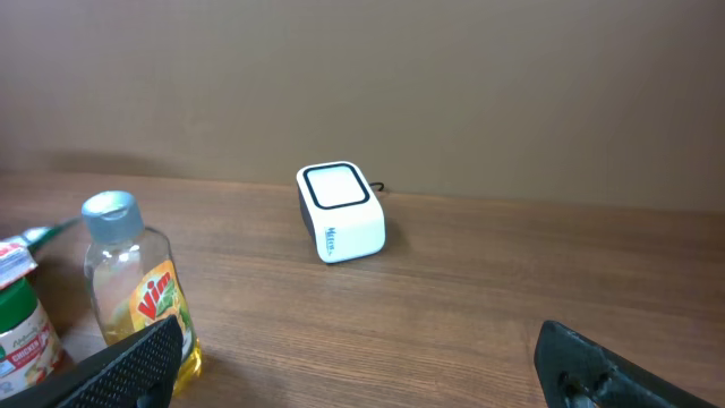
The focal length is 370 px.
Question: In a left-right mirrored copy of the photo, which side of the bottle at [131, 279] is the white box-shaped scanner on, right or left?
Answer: left

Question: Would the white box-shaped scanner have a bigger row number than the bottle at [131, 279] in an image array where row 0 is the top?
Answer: no

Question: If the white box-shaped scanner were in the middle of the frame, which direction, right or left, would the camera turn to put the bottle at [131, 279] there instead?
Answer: left

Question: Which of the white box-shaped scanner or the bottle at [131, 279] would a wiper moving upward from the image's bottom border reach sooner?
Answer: the bottle

